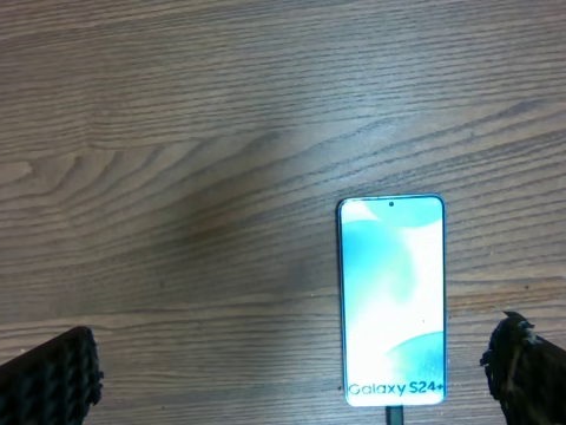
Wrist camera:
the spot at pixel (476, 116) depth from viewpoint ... 10.6 inches.
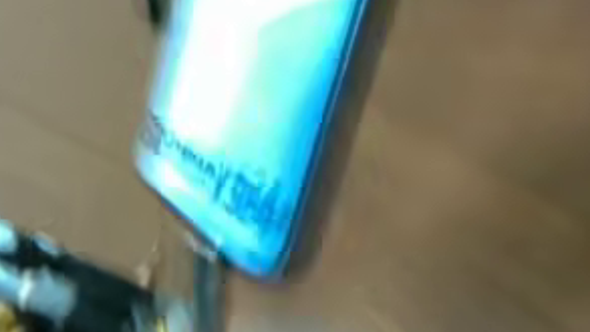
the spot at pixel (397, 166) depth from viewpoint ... 27.6 inches.
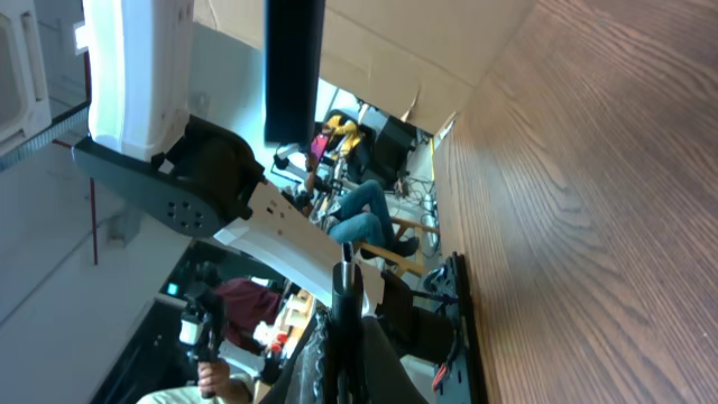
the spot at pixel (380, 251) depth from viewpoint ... 84.0 inches.
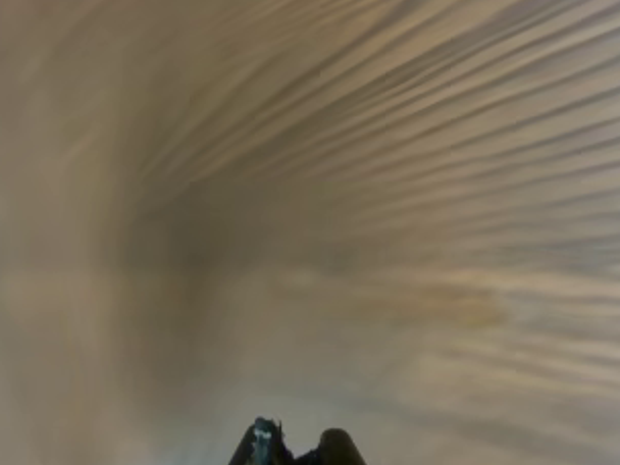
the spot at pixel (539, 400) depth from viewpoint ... 10.9 inches.
